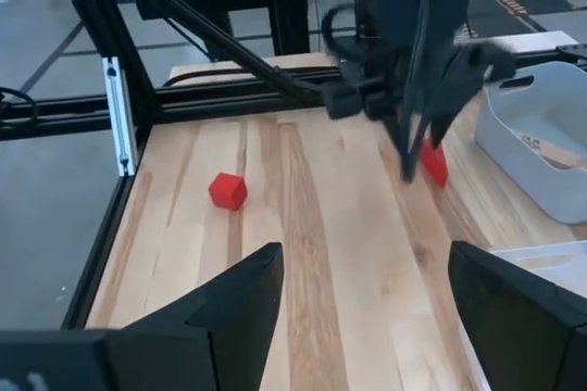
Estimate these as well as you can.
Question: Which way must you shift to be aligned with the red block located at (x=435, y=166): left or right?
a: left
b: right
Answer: b

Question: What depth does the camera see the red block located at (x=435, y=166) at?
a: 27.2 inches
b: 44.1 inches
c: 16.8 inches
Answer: c

